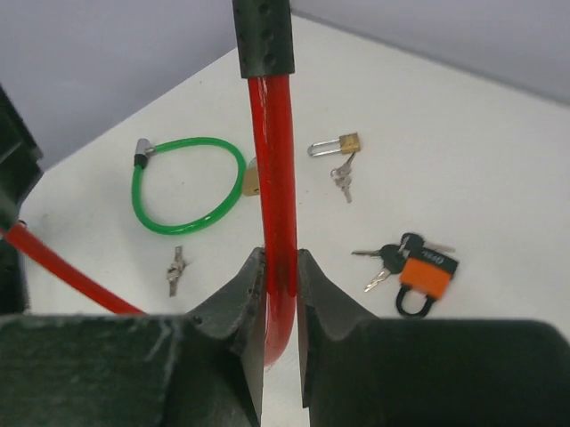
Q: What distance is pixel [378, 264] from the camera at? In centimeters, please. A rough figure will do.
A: About 37 cm.
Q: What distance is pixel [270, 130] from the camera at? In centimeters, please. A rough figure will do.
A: About 11 cm.
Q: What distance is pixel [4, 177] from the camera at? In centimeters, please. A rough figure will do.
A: About 20 cm.
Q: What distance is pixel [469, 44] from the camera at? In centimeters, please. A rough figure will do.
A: About 50 cm.
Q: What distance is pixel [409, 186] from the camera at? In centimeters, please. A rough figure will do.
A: About 42 cm.
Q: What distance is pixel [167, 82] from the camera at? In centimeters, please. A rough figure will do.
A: About 81 cm.
